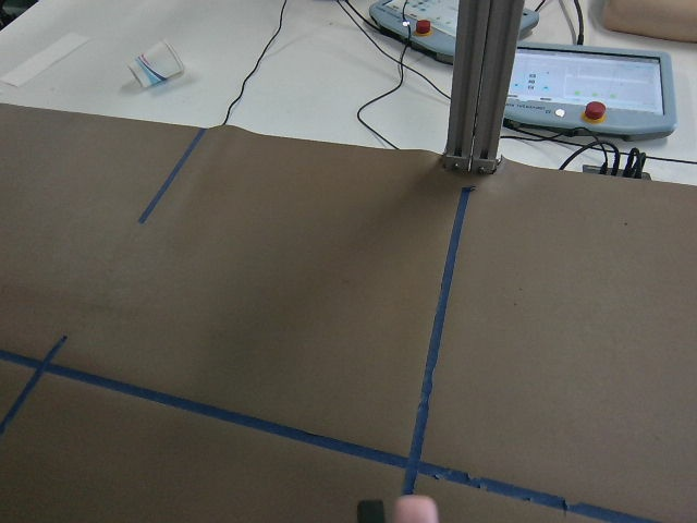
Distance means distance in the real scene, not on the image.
Going straight from point (493, 231) to point (663, 422) covers 10 inches.
A straight line from point (12, 275) to point (578, 251) would be 27 inches long.
The range from the camera to point (557, 182) is 25 inches.
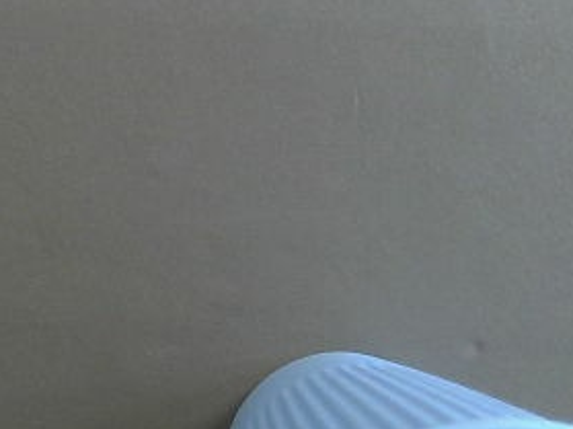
Going straight from point (442, 177) to point (146, 241) covers 3 inches.
A straight line from point (3, 54) to point (259, 315) would be 3 inches long.
The range from the camera to point (3, 54) is 9 inches.
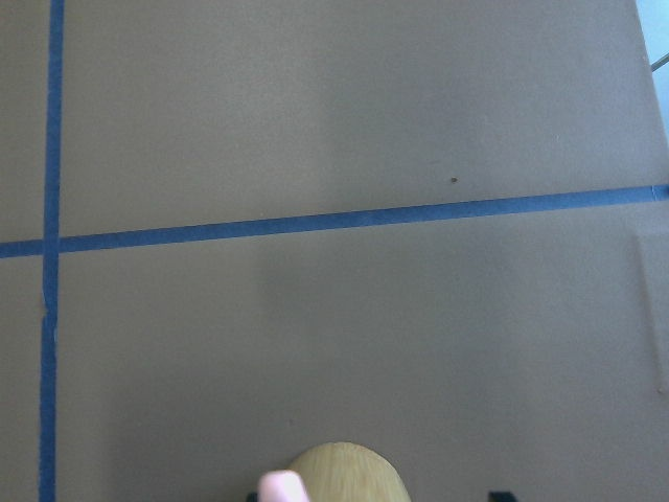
Going straight from point (217, 123) to point (509, 44) covers 8 inches.
A straight line from point (197, 317) to point (111, 331) would be 2 inches long.
The range from the camera to point (456, 297) is 12 inches.
